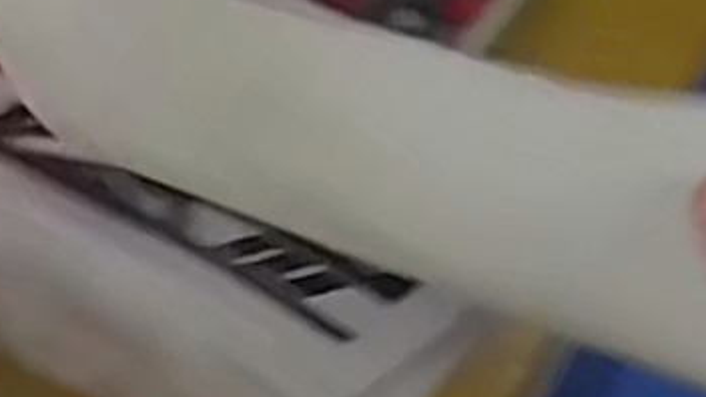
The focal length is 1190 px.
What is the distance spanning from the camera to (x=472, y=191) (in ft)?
1.231

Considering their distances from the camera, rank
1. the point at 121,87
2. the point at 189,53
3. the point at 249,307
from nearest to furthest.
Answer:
the point at 189,53, the point at 121,87, the point at 249,307

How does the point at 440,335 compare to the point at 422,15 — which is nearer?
the point at 440,335

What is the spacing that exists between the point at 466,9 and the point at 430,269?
1.766 ft

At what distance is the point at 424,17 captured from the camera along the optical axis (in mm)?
814

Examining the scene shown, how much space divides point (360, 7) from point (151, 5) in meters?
0.423

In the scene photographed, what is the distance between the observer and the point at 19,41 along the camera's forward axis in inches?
18.58

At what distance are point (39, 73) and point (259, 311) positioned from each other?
13.0 centimetres

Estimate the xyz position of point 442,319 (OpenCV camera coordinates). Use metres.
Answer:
(0.037, 0.050, 0.487)

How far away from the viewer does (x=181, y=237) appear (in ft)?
1.751

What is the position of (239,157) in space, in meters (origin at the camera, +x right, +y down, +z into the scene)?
(-0.042, -0.015, 0.441)

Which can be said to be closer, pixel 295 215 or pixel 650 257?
pixel 650 257

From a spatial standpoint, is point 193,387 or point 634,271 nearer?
point 634,271

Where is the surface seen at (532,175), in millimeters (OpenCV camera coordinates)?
(53, -7, 352)

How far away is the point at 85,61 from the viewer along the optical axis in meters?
0.453

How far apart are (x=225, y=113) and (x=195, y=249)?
0.389 feet

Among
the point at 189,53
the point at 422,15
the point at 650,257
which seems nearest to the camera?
the point at 650,257

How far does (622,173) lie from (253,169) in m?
0.159

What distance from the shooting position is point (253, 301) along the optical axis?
0.500 metres

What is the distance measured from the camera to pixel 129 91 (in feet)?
1.477

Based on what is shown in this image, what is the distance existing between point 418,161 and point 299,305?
0.144 metres

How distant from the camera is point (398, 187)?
39.4 cm

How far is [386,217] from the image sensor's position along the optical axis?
41.6cm
